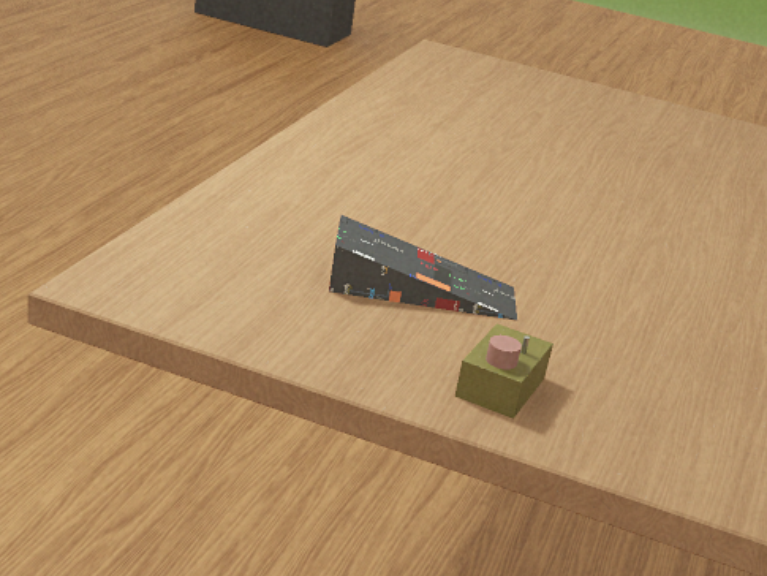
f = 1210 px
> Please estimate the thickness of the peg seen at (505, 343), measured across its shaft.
~1.0 inches.
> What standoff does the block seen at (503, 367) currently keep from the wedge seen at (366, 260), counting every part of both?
~2.9 inches.
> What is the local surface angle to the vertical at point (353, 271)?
~0 deg.
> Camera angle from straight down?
~63 deg.
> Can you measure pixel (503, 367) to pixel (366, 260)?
~7.2 inches.
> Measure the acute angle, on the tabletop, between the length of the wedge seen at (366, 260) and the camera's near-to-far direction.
~88 deg.
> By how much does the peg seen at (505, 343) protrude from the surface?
~0.6 inches.
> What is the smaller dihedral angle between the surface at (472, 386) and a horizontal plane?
~90 deg.
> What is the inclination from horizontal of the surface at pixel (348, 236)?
~15 deg.
